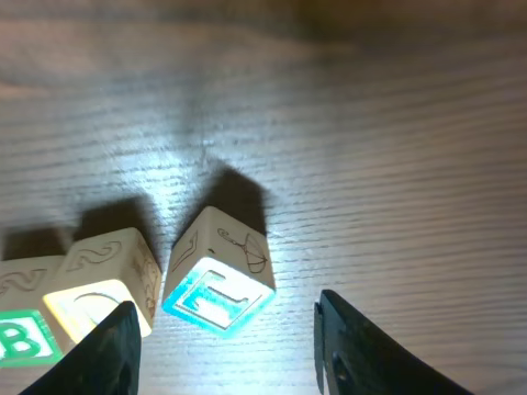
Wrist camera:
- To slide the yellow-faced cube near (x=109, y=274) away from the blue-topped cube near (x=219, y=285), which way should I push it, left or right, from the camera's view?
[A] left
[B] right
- [A] left
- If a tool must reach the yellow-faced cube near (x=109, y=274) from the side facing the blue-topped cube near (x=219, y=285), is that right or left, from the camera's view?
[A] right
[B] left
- [A] right
